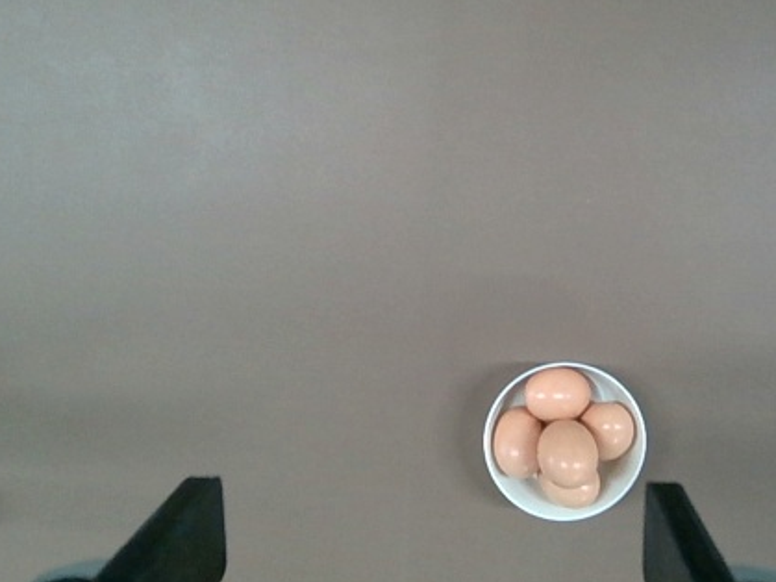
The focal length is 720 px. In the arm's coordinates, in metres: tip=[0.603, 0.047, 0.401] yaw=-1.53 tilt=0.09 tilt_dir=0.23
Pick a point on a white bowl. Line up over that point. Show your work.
White bowl: at (621, 473)
Going straight down, the gripper lands at: (478, 298)
Error right in the image ≈ 0.106 m
Error up in the image ≈ -0.129 m
Image right, in the arm's axes = (cos(yaw), sin(yaw)) = (cos(-1.53), sin(-1.53)) = (0.041, -0.999)
Image up, in the arm's axes = (-sin(yaw), cos(yaw)) = (0.999, 0.041)
Move = error right × image right + error up × image up = 0.106 × (0.041, -0.999) + (-0.129) × (0.999, 0.041) = (-0.125, -0.111) m
New position = tip + move = (0.603, 0.047) + (-0.125, -0.111) = (0.478, -0.064) m
Distance to move = √((-0.125)² + (-0.111)²) = 0.167 m
Lined up to begin with (within 0.02 m)? 0.167 ≥ 0.02, so no
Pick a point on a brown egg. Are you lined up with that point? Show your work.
Brown egg: at (567, 451)
Going straight down, the gripper lands at: (478, 298)
Error right in the image ≈ 0.063 m
Error up in the image ≈ -0.101 m
Image right, in the arm's axes = (cos(yaw), sin(yaw)) = (cos(-1.53), sin(-1.53)) = (0.041, -0.999)
Image up, in the arm's axes = (-sin(yaw), cos(yaw)) = (0.999, 0.041)
Move = error right × image right + error up × image up = 0.063 × (0.041, -0.999) + (-0.101) × (0.999, 0.041) = (-0.098, -0.067) m
New position = tip + move = (0.603, 0.047) + (-0.098, -0.067) = (0.505, -0.020) m
Distance to move = √((-0.098)² + (-0.067)²) = 0.119 m
Lined up (within 0.02 m)? 0.119 ≥ 0.02, so no
